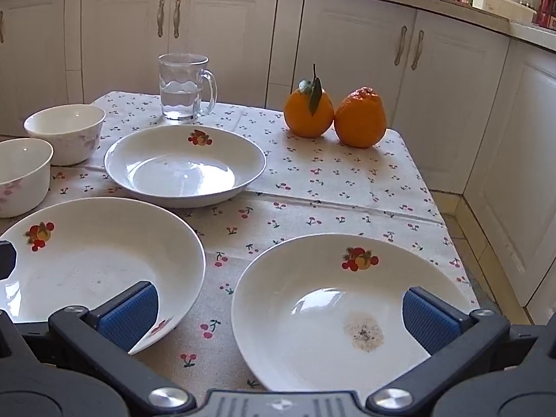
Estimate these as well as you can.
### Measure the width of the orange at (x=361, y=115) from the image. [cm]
Around 8 cm across.

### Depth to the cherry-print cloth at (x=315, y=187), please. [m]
The cherry-print cloth at (x=315, y=187) sits about 0.46 m away.

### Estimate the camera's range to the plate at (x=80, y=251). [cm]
Somewhere near 29 cm.

